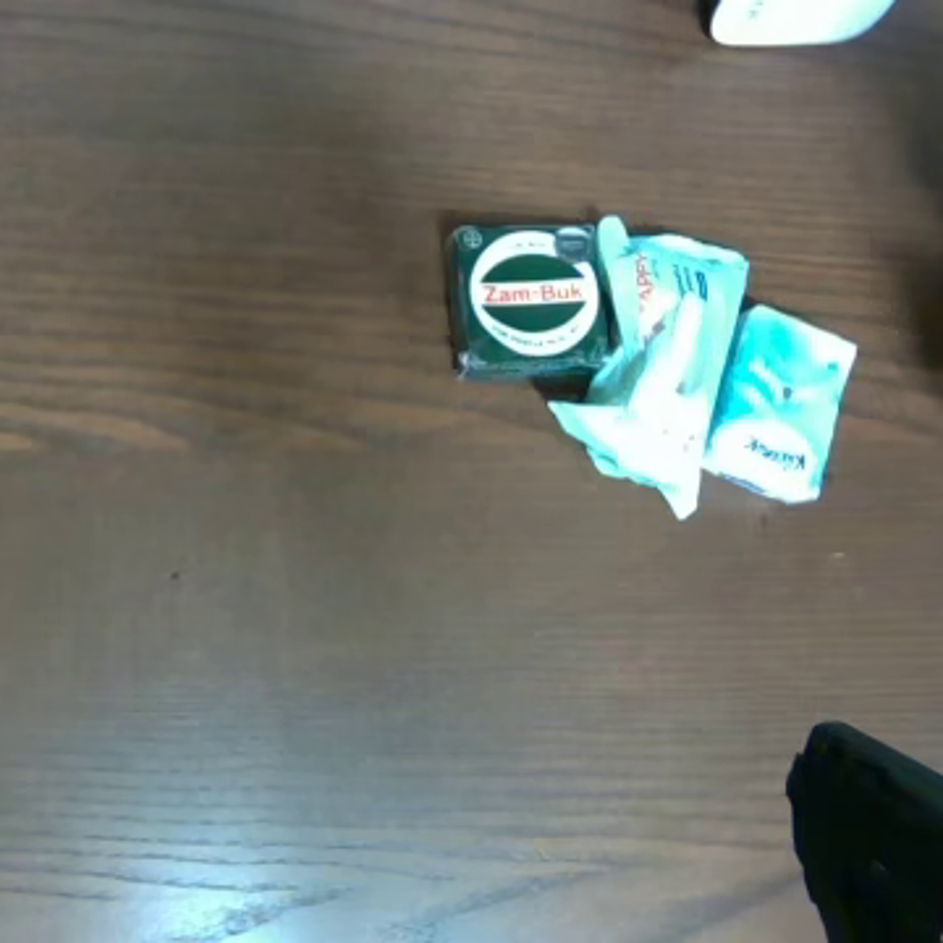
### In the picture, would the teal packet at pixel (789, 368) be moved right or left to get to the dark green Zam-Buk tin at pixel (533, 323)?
Left.

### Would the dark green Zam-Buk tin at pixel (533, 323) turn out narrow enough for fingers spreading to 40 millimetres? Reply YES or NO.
NO.

